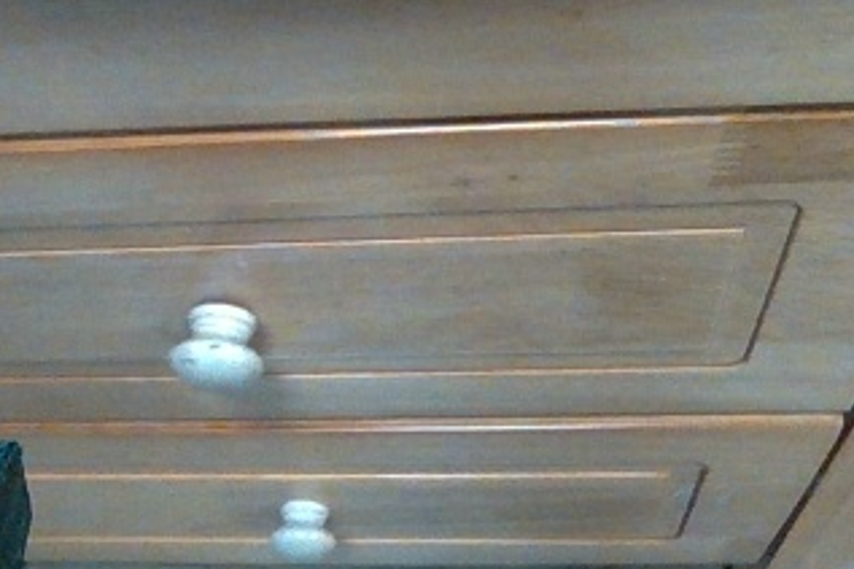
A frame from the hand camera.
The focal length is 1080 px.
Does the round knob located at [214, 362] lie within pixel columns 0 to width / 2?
yes

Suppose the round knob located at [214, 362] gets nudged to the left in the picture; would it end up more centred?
no

